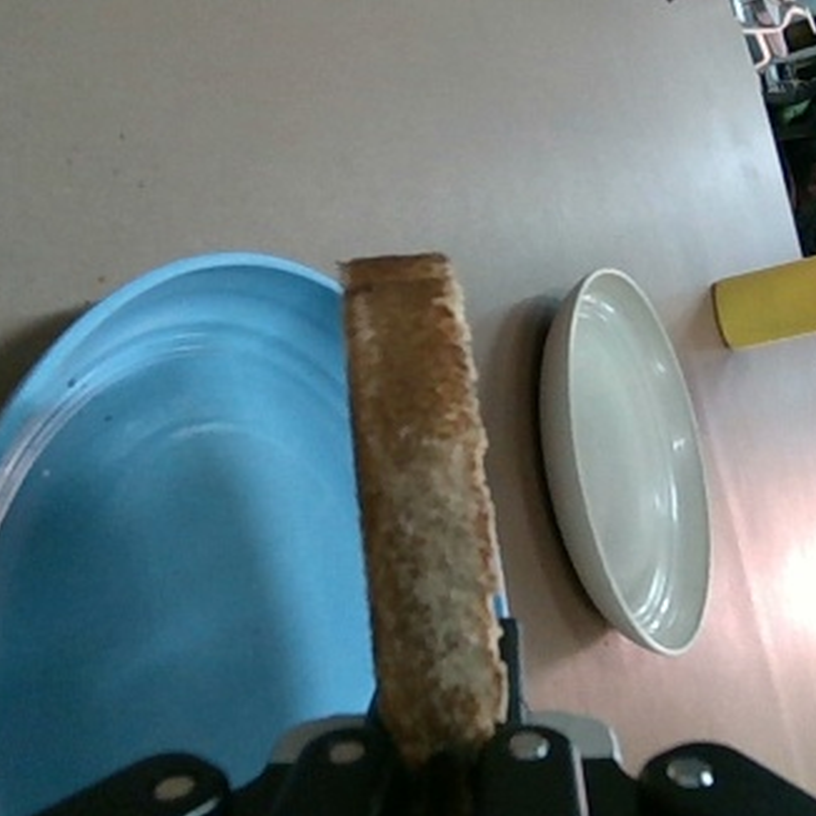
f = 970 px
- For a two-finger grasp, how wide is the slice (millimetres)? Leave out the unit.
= 17
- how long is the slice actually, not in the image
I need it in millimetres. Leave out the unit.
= 65
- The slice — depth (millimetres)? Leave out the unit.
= 125
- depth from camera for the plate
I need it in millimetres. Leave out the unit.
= 219
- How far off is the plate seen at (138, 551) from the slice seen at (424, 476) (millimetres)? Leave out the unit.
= 124
